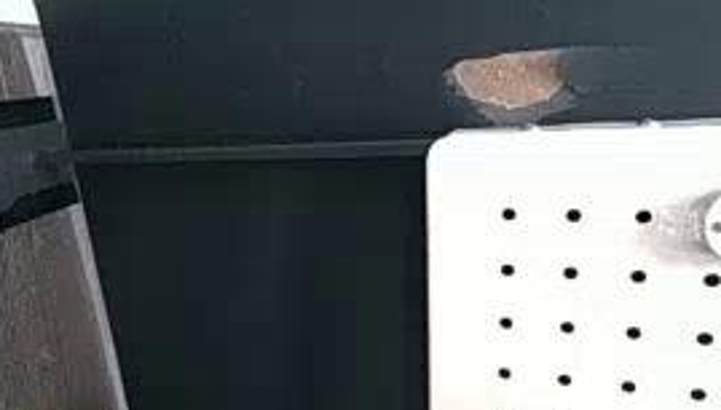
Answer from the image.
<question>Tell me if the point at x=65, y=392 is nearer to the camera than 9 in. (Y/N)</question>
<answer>N</answer>
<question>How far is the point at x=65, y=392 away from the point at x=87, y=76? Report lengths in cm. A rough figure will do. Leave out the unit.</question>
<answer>23</answer>
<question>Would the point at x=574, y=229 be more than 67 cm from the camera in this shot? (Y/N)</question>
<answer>N</answer>
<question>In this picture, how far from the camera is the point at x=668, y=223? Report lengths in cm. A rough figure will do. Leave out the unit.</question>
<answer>28</answer>
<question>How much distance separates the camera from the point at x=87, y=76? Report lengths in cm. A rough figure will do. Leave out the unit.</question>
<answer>38</answer>
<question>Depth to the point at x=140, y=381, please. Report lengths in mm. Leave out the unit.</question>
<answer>450</answer>
